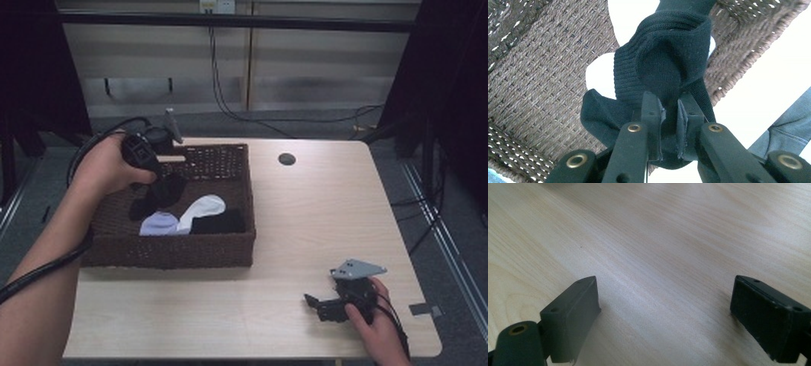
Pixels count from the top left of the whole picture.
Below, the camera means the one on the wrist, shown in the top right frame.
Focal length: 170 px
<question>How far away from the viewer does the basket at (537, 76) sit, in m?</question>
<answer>0.258 m</answer>
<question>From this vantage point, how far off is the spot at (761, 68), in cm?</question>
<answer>29.4 cm</answer>
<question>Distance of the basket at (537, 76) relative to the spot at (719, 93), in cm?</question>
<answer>26.4 cm</answer>
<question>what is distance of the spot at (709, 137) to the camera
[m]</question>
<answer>0.065 m</answer>
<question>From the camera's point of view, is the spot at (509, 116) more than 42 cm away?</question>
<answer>no</answer>
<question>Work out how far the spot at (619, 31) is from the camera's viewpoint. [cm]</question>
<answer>25.1 cm</answer>
